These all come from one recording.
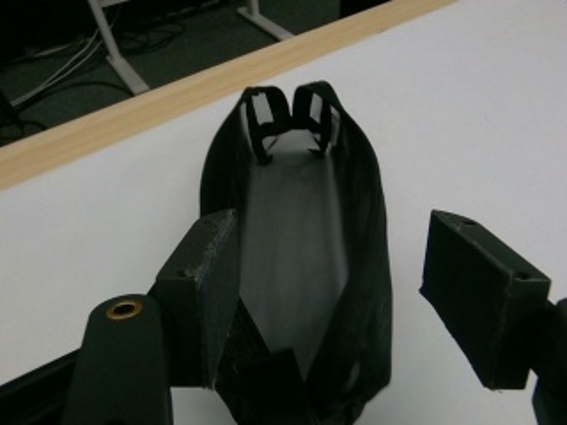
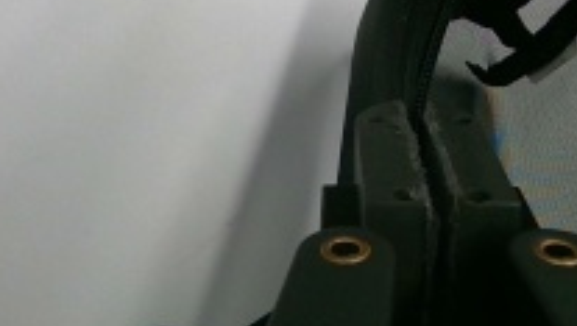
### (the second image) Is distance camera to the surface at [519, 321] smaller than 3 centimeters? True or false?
false

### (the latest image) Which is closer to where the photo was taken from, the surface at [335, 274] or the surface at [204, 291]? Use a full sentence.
Comparing the surface at [335, 274] and the surface at [204, 291], the smaller distance from the camera belongs to the surface at [335, 274].

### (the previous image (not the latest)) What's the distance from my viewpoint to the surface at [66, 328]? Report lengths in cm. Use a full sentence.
Along the camera's viewing axis, the surface at [66, 328] is 22.7 centimeters out.

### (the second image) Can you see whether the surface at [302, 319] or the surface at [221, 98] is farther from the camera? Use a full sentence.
When the surface at [302, 319] and the surface at [221, 98] are compared by camera distance, the farther is the surface at [221, 98].

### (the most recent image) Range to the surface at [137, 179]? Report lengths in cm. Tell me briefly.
The depth at the surface at [137, 179] is 18.2 centimeters.

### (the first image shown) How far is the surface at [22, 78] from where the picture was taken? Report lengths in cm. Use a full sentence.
Relative to the camera, the surface at [22, 78] sits at a depth of 208.7 centimeters.

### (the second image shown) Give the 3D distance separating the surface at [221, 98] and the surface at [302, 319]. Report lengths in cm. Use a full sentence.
The direct distance between the surface at [221, 98] and the surface at [302, 319] works out to 14.4 centimeters.

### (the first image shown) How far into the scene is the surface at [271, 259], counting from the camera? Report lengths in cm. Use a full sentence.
Seen from the camera, the surface at [271, 259] lies at a depth of 24.6 centimeters.

